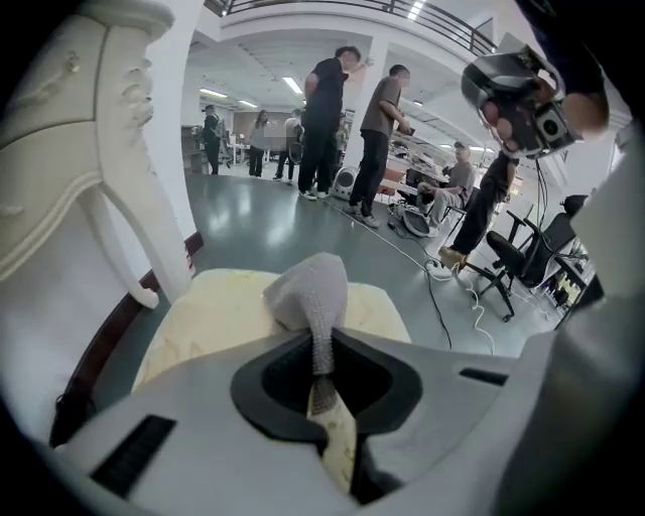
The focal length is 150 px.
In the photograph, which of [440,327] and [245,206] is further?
[245,206]

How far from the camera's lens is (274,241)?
3.204 feet

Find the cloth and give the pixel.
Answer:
[309, 291]

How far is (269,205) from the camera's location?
1.435 metres

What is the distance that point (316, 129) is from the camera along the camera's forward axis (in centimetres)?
126.9

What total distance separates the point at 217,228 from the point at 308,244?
68.6 centimetres

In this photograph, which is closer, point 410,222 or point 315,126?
point 315,126

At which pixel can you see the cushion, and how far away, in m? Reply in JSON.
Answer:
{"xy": [207, 317], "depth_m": 0.114}

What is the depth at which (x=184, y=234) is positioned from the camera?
627mm

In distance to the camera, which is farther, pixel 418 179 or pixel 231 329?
pixel 418 179

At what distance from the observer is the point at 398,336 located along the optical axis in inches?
5.15

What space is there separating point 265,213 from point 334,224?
0.616m

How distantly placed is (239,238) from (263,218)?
33.8 centimetres

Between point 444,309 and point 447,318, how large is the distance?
0.065m

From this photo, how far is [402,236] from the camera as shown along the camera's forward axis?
135.6 centimetres

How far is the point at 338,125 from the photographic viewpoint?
1.319 meters

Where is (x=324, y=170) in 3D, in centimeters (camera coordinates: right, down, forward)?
(4.3, -98.9, 164.9)

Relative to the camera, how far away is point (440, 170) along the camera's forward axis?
1844mm

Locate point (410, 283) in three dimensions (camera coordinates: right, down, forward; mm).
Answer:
(561, 179, 856)
